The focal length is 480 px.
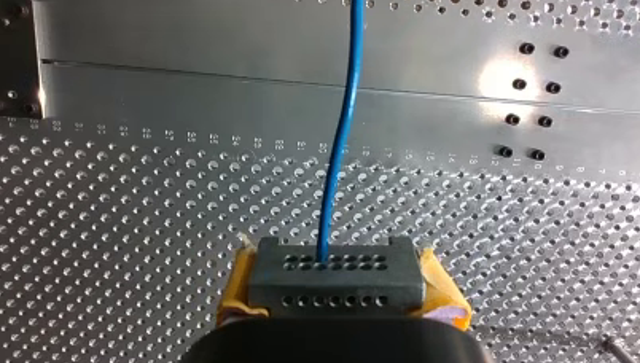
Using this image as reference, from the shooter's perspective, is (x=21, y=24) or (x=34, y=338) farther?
(x=34, y=338)

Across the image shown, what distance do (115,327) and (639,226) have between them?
1.747 feet

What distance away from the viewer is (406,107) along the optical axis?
43.0 centimetres

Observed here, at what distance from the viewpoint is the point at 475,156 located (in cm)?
44.3

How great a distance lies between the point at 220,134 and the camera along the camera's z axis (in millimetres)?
439

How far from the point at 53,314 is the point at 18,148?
0.562ft

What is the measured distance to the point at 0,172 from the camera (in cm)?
45.0

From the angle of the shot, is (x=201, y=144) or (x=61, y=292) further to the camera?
(x=61, y=292)

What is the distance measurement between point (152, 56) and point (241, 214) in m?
0.160

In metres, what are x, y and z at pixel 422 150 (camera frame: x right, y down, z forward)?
(0.095, -0.029, 0.441)

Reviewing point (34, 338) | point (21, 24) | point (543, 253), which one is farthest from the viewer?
point (34, 338)

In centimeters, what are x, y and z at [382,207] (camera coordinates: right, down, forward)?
(6.0, 2.5, 45.7)

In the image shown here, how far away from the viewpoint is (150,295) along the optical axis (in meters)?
0.487

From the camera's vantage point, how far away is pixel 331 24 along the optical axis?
1.352 feet

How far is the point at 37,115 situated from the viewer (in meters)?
0.430

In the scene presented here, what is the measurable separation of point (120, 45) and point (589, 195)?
446mm

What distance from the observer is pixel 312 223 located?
1.515ft
